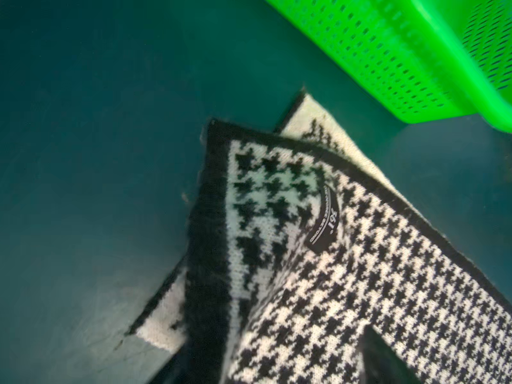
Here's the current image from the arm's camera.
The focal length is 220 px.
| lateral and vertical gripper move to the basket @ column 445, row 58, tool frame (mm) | right: 96 and up: 101 |
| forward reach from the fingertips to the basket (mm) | 89 |
